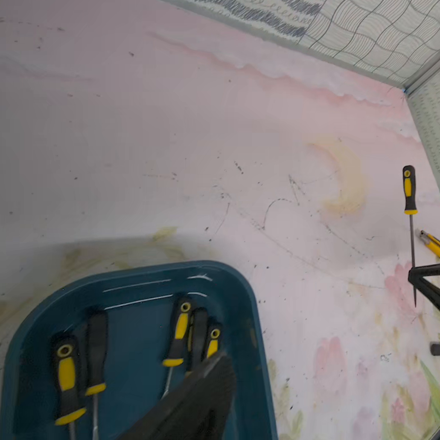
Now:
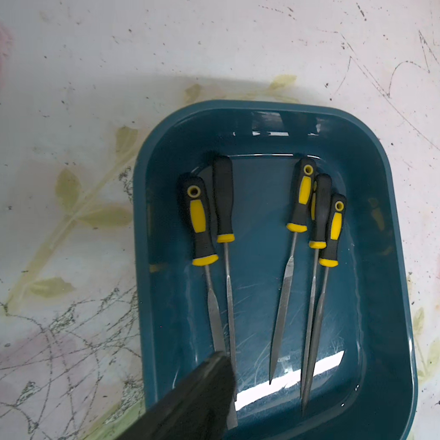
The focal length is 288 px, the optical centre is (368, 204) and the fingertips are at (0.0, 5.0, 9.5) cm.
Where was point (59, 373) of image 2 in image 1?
out of view
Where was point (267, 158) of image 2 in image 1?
[146, 303]
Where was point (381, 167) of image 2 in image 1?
[249, 300]
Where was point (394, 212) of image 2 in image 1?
[260, 335]
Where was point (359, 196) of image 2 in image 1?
[235, 320]
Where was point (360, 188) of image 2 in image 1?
[236, 314]
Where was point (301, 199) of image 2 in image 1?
[178, 334]
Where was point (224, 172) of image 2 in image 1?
[99, 326]
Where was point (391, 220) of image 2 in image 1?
[258, 342]
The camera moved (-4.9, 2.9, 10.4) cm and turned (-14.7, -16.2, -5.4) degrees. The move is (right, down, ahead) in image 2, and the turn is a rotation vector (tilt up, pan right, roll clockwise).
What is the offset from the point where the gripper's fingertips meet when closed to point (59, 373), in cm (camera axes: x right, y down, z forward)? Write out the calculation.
In image 1: out of view, so can't triangulate
Depth: about 18.0 cm
Right of the camera: about -19.4 cm
Down from the camera: about 9.9 cm
Offset = (right, down, depth) - fingertips = (-19.4, 9.9, 18.0) - (0.0, 5.0, 9.5) = (-19.4, 4.9, 8.5) cm
Between the fingers? no
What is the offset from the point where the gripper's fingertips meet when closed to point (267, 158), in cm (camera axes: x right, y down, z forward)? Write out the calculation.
In image 1: (146, 303)
Lens distortion: small, but non-square pixels can throw off triangulation
Depth: about 24.9 cm
Right of the camera: about -8.8 cm
Down from the camera: about -3.7 cm
Offset = (right, down, depth) - fingertips = (-8.8, -3.7, 24.9) - (0.0, 5.0, 9.5) = (-8.8, -8.7, 15.4) cm
Between the fingers? no
